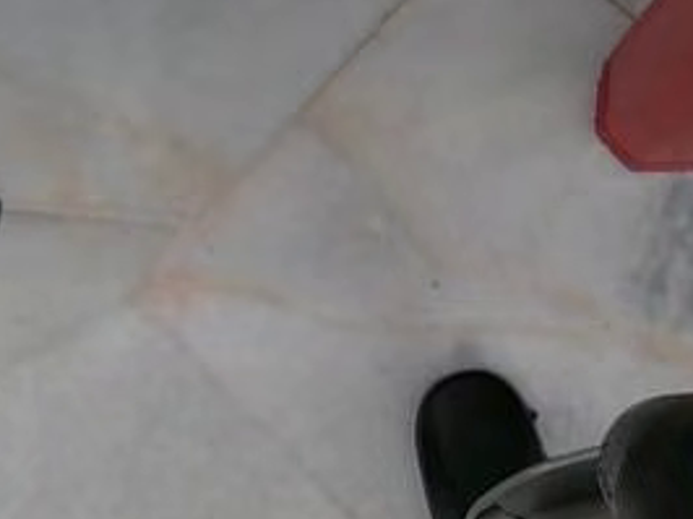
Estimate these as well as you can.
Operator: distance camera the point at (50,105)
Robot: Its depth is about 65.7 cm.
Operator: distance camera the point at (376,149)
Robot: Its depth is about 65.0 cm.
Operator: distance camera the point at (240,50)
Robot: Its depth is about 65.6 cm.
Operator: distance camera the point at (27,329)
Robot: Its depth is about 64.8 cm.
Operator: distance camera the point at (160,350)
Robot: Its depth is about 64.4 cm.
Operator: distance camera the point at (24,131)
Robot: Its depth is about 65.7 cm.
